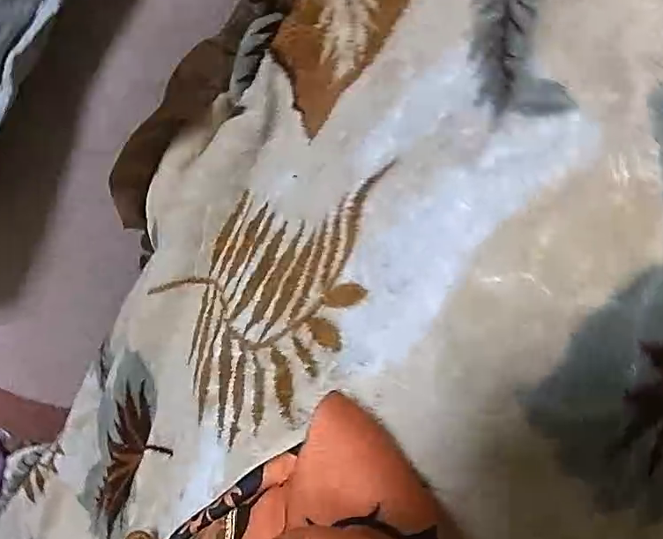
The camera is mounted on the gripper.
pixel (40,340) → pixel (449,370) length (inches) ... 15
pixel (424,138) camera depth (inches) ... 8
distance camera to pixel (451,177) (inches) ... 7
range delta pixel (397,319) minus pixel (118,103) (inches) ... -6
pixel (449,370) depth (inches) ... 6
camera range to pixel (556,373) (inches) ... 5
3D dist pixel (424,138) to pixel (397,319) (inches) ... 3
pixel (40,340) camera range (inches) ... 17
